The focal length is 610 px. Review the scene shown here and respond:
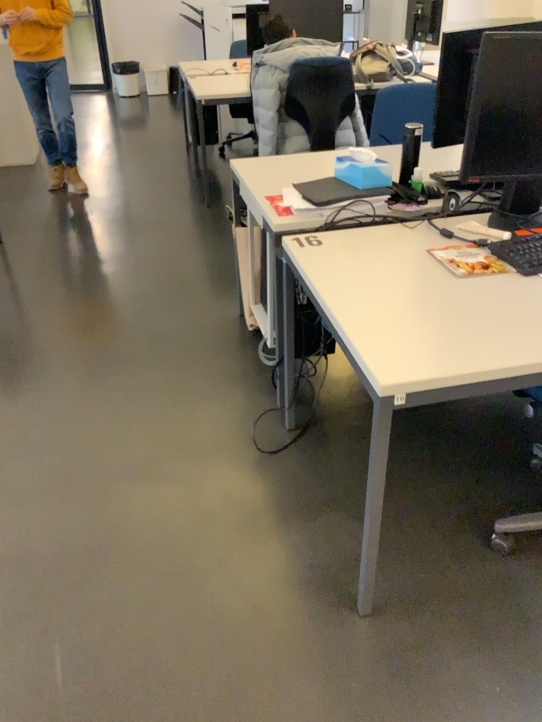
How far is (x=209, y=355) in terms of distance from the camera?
2.63m

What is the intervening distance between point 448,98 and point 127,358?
1631mm

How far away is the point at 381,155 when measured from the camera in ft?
7.39

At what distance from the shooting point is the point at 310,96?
359cm

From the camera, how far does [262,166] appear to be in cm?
248

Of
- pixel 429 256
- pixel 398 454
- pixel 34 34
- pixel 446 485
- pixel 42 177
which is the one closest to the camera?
pixel 429 256

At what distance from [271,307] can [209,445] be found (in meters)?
0.53

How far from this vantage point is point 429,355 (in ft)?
4.07

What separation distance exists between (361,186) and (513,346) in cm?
90

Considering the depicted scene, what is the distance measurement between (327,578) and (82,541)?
2.36 ft

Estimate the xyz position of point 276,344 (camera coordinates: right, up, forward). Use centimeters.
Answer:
(2, 3, 213)

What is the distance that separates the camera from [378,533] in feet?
5.80

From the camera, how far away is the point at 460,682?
55.1 inches

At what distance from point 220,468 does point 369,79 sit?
3.15m

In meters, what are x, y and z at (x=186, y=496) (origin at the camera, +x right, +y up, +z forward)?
(-0.27, -0.46, 1.93)

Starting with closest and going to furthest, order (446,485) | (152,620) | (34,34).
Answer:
(152,620)
(446,485)
(34,34)

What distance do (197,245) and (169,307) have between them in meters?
0.79

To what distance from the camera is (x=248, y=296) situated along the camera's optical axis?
259 centimetres

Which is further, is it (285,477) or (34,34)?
(34,34)

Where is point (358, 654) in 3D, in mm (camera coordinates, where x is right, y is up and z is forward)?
(214, -728, 1463)

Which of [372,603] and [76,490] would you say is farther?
[76,490]

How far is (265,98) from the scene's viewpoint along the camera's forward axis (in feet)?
12.3

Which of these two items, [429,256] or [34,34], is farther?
[34,34]
